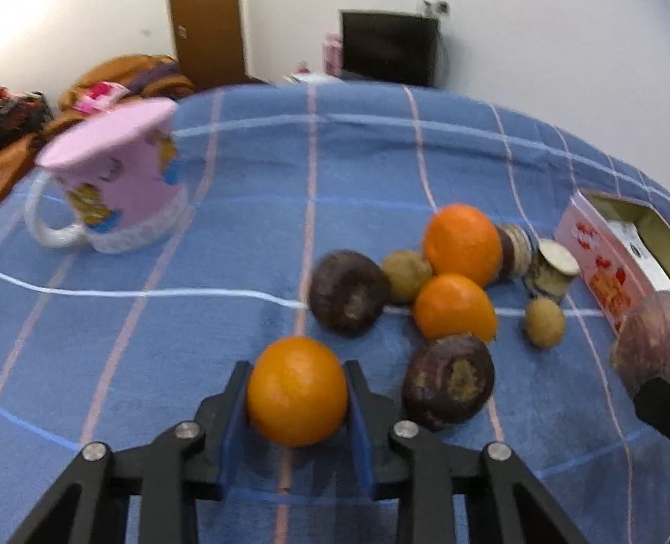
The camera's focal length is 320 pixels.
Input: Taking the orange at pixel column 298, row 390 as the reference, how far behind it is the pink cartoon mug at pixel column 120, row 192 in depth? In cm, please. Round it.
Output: 6cm
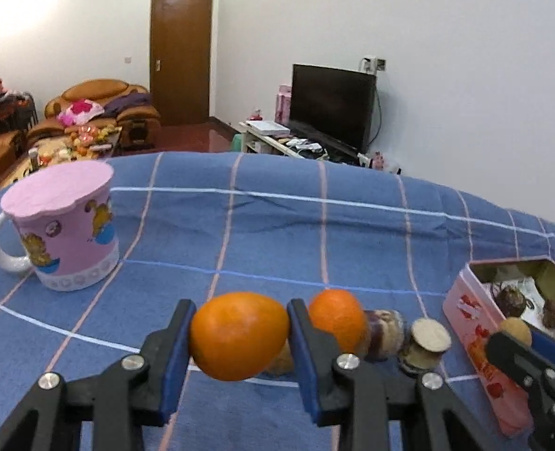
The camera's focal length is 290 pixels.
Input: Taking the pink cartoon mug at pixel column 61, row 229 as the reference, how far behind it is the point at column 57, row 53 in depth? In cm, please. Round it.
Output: 232cm
